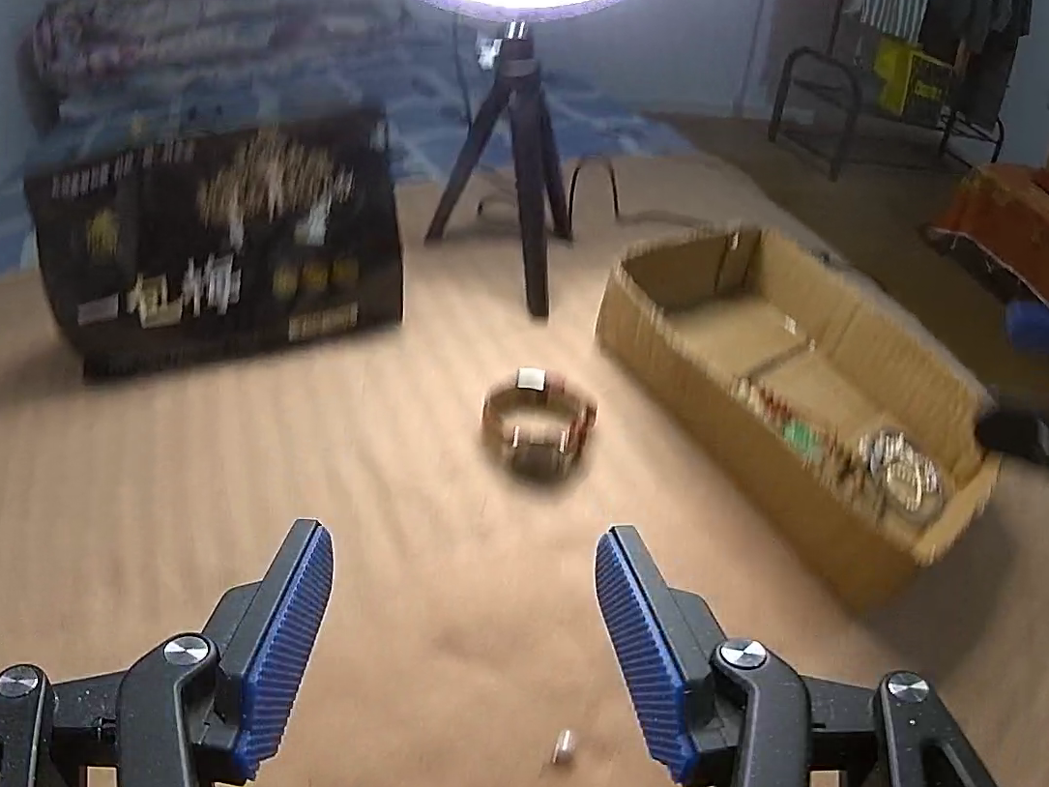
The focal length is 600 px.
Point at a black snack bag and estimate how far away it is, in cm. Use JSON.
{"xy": [255, 239], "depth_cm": 35.0}
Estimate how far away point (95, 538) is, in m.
0.27
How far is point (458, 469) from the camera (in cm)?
32.3
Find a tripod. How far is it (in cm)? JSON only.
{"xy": [518, 82], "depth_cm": 36.4}
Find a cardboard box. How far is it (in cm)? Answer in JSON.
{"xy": [701, 313], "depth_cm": 42.1}
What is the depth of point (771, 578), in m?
0.27
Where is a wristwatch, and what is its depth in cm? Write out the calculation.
Pixel: (540, 452)
Endpoints: (492, 390), (579, 457)
Apparent size = sqrt((579 - 492)**2 + (457 - 390)**2) = 110 px
Physical size ~ 6.3 cm
Distance = focal length * physical size / apparent size = 600 * 6.3 / 110 = 34.4 cm
